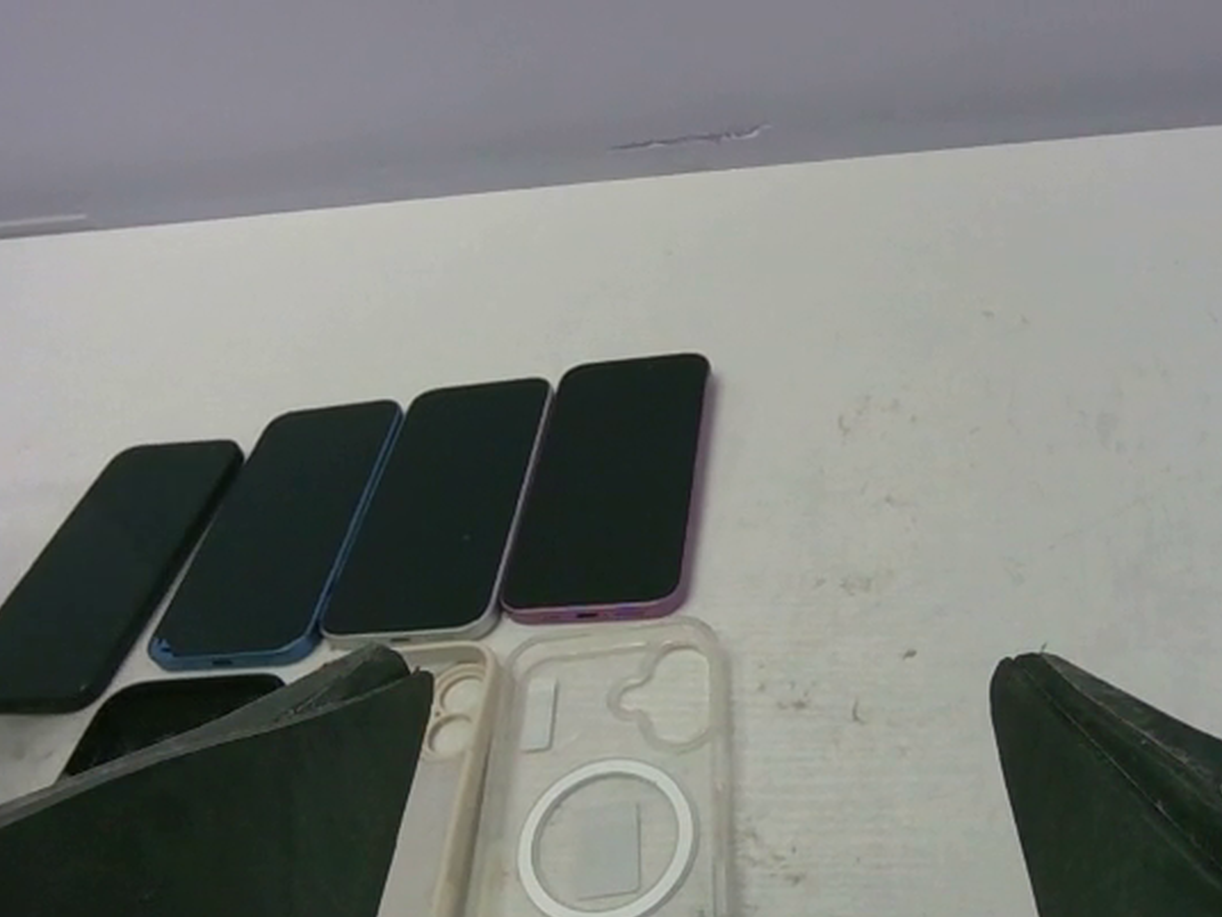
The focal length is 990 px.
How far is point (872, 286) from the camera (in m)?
0.49
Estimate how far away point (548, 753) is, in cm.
32.7
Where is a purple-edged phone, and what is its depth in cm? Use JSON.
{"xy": [607, 507], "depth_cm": 39.3}
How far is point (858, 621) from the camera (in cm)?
34.6
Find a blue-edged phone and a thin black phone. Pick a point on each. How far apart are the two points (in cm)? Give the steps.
Blue-edged phone: pixel (245, 610), depth ≈ 38.7 cm
Thin black phone: pixel (51, 648), depth ≈ 39.2 cm
Difference across the image ≈ 8.2 cm
Depth difference = 39.2 - 38.7 = 0.5 cm
Distance = sqrt(difference across the image^2 + depth difference^2) = sqrt(8.2^2 + 0.5^2) = 8.2 cm
